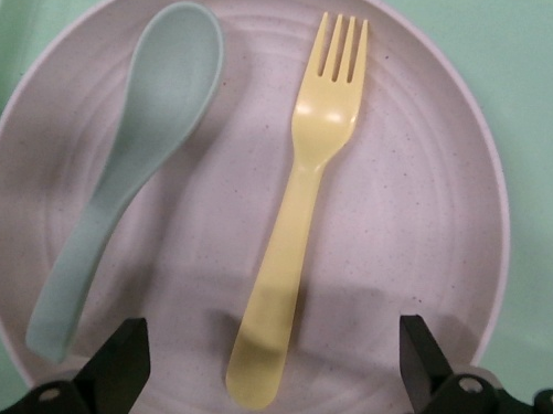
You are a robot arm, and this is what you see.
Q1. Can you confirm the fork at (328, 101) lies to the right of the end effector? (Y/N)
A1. Y

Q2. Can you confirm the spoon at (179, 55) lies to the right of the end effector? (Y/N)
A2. N

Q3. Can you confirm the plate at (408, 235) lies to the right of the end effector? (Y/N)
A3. Y

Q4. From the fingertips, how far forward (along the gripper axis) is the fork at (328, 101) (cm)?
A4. It's 1.3 cm.

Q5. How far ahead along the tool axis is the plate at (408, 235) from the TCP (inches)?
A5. Close to 0.4 in.

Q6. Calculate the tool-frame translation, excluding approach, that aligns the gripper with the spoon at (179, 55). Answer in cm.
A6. Shift 3.7 cm left and 10.3 cm up.

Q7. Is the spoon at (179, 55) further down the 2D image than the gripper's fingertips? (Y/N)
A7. N.

